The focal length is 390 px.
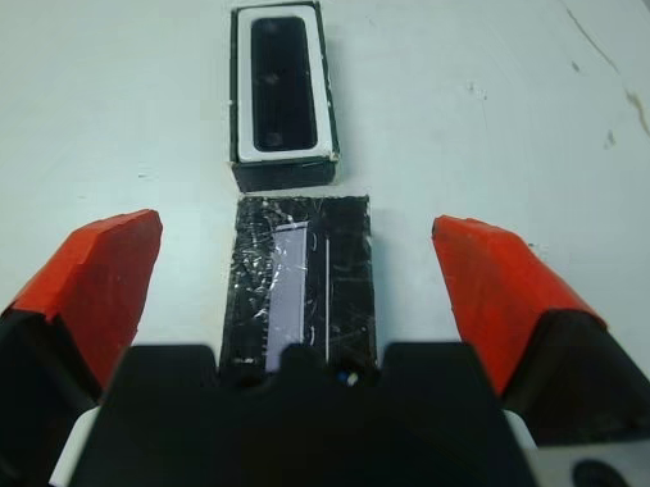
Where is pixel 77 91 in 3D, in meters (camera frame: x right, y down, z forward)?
(-0.138, -0.085, 0.210)

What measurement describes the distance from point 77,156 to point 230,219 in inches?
3.50

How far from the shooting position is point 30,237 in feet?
0.55

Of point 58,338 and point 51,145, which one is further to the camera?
point 51,145

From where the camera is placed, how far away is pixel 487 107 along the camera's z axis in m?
0.21

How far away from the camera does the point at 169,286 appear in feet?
0.54

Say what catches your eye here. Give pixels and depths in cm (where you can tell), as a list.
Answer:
- box (282, 98): 18.3 cm
- lid (300, 276)

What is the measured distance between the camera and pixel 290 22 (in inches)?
8.00

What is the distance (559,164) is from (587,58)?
0.265 feet

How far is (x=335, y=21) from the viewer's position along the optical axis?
0.24 m

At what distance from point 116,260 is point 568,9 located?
292 millimetres

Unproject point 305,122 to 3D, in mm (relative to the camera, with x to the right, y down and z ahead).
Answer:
(-9, -55, 177)

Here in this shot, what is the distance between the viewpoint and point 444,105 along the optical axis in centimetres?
21.3

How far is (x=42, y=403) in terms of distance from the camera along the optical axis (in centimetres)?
6.8

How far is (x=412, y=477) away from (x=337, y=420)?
11 millimetres

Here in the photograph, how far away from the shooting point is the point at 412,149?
0.20m

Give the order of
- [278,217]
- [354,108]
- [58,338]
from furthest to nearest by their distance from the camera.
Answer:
[354,108], [278,217], [58,338]

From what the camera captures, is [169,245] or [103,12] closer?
[169,245]
